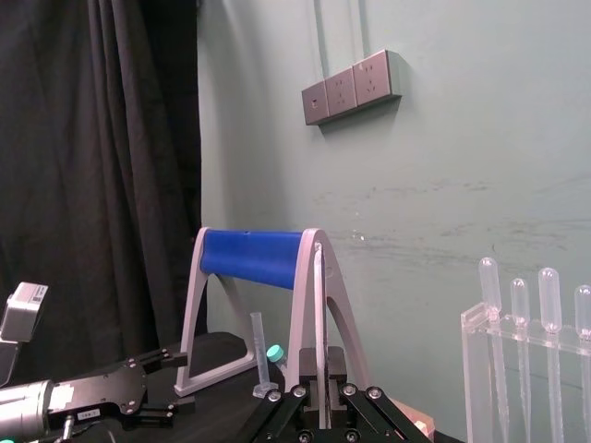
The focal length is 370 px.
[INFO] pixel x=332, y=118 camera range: 857 mm
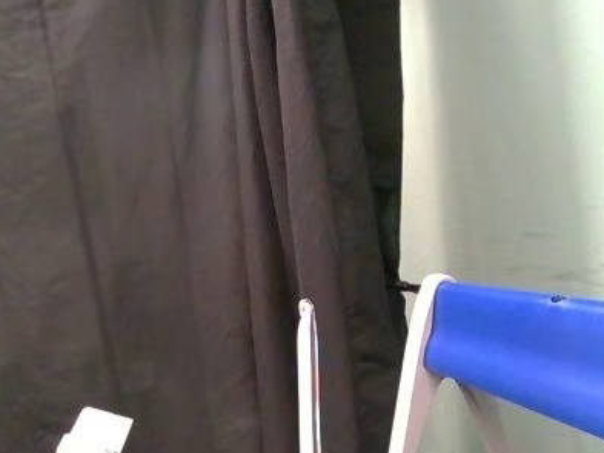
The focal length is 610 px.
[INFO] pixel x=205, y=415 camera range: 1092 mm
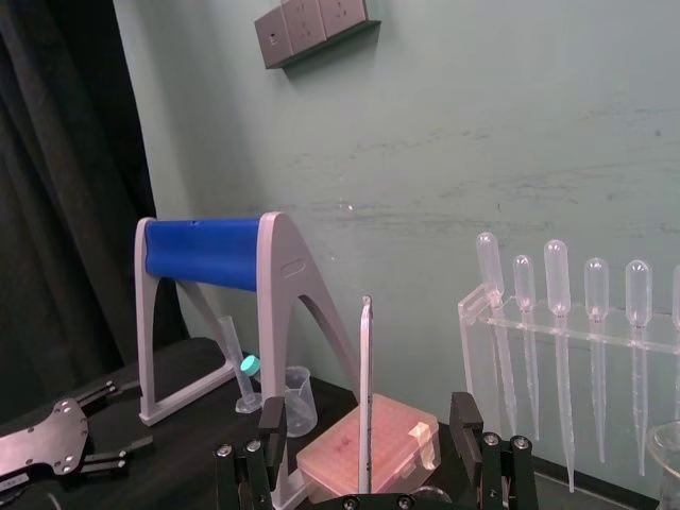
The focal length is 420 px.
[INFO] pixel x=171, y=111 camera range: 1181 mm
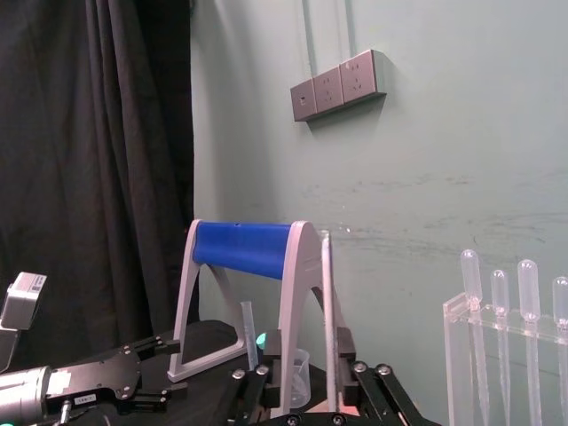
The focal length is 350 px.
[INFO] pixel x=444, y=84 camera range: 635 mm
